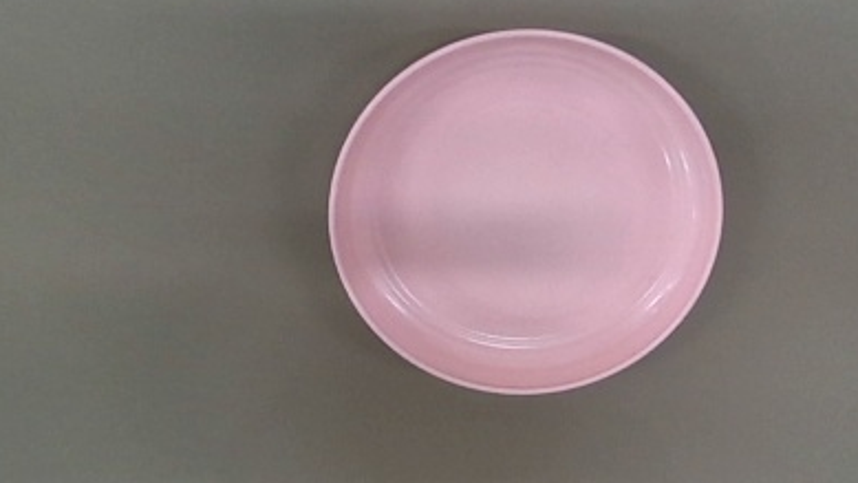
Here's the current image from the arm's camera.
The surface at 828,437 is 0.00 meters above the work surface.
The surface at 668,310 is 0.02 meters above the work surface.
